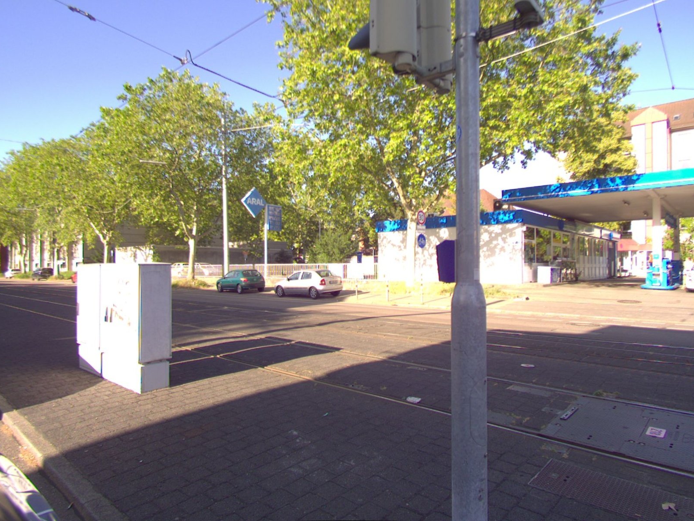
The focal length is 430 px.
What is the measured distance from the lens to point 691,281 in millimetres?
18860

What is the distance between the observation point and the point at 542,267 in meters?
23.5

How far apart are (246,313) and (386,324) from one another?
4625 mm

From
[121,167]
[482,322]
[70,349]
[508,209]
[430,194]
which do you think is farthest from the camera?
[121,167]

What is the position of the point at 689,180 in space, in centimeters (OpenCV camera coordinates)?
(1422, -320, 1776)

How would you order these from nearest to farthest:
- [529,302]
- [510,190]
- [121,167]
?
[529,302], [510,190], [121,167]

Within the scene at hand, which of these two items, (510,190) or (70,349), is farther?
(510,190)

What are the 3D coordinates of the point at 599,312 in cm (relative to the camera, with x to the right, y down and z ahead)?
(799, 161, 1357)

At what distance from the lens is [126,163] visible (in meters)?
27.9

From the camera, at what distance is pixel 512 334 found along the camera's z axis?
8.39 m

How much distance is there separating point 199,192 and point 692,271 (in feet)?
101

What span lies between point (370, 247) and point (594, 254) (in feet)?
135

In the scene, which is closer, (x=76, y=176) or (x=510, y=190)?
(x=510, y=190)

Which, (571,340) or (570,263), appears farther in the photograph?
(570,263)

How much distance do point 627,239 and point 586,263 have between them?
92.9ft

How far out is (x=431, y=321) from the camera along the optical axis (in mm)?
10754

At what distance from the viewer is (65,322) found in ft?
36.5

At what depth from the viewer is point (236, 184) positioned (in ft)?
104

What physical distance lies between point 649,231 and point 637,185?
36933 mm

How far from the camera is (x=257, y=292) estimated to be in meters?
27.6

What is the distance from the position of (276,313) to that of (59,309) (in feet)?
26.8

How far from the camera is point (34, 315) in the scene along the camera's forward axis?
1303 cm

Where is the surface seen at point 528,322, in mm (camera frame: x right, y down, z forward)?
(4686, 1555, 11072)
